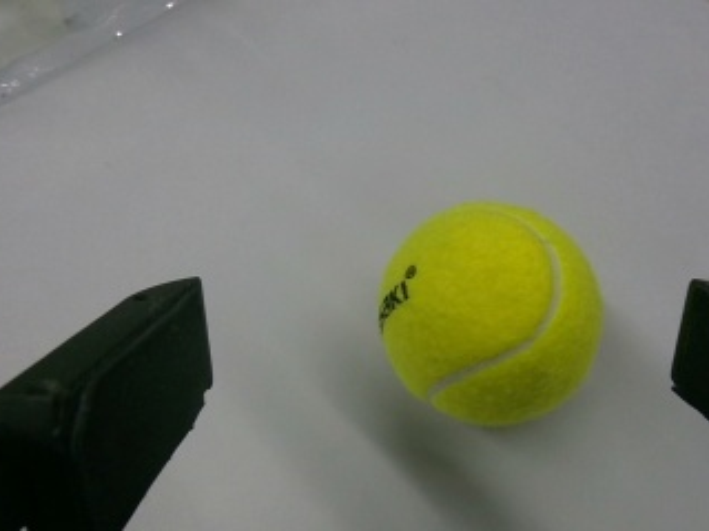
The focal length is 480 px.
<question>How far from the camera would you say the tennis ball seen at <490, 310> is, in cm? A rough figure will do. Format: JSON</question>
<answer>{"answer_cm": 12}</answer>
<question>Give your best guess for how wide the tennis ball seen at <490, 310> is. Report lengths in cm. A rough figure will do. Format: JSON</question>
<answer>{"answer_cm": 6}</answer>
